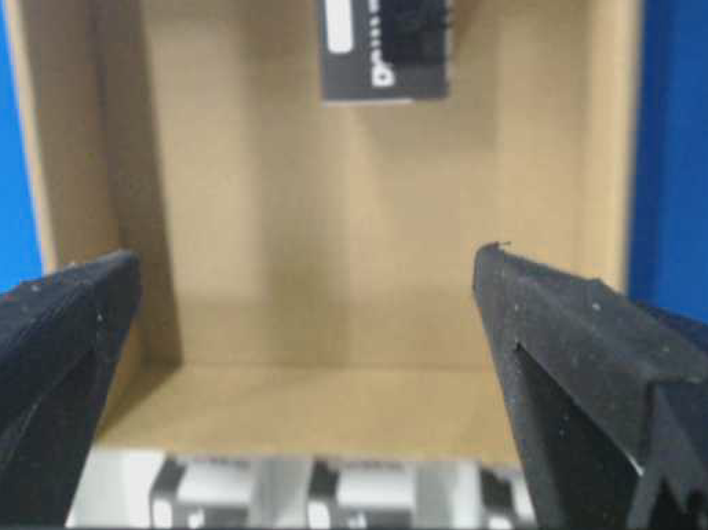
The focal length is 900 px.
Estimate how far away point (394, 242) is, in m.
0.405
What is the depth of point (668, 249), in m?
0.390
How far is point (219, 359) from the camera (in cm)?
43.9
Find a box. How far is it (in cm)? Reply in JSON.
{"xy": [306, 233], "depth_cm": 40.8}
